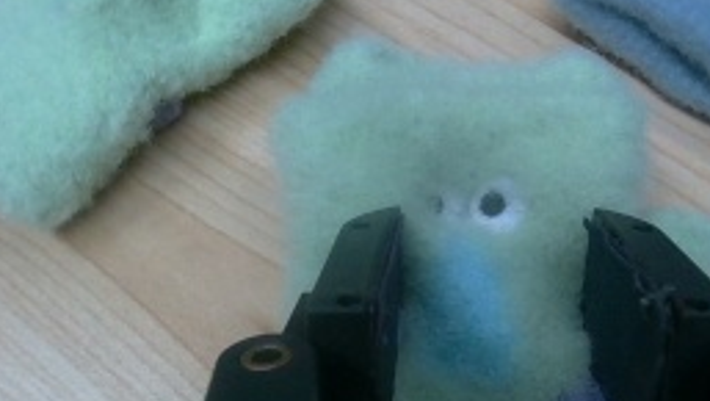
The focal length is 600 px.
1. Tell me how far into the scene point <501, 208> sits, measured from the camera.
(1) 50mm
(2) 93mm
2
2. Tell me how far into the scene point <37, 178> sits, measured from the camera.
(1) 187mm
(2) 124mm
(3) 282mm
2
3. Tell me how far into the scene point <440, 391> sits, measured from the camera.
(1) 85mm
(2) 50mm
1
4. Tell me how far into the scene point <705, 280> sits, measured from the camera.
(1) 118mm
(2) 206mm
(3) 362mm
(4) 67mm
4
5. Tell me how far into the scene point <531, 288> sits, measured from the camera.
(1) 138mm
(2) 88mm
2
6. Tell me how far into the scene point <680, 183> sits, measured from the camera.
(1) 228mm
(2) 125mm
2
